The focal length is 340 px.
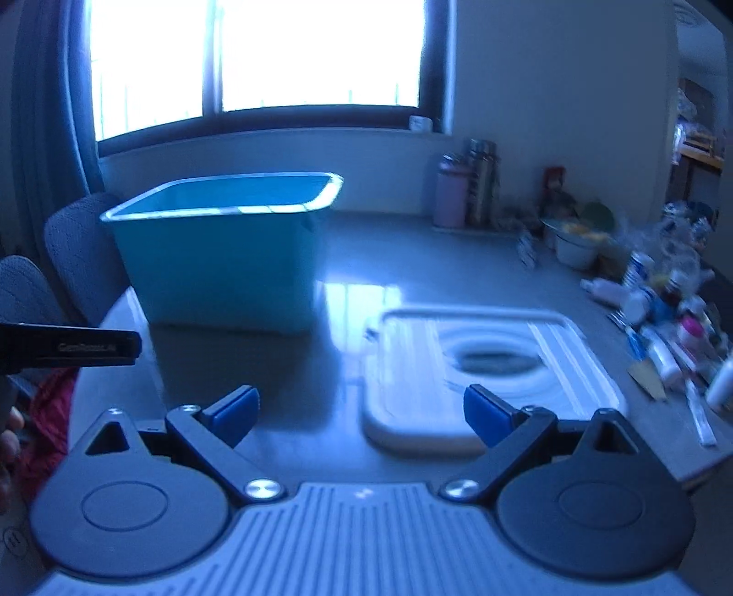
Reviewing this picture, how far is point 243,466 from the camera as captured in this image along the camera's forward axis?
6.1 cm

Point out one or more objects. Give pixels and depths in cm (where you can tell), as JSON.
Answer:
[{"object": "bin", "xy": [220, 257], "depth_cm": 35.9}, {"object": "black bar", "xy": [73, 344]}]

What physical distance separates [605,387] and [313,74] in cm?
108.5

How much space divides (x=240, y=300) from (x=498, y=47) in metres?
0.89

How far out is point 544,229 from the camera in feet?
2.73

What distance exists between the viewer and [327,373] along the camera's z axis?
1.249ft

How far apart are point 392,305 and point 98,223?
36.16 inches

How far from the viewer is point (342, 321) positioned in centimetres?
47.0

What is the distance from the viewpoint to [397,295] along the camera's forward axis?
21.24 inches

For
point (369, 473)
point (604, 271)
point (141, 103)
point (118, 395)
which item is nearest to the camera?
point (369, 473)

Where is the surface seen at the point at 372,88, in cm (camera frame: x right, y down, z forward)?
(0.8, -67.9, 90.1)

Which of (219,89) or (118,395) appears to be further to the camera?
(219,89)

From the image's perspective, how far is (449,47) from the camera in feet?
2.38

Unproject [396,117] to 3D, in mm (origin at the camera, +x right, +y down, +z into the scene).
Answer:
(78, -569, 909)

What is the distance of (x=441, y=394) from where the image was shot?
0.34m

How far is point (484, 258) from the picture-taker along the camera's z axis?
2.269 ft

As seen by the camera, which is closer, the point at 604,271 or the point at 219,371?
the point at 219,371

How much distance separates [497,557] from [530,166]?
101.5cm
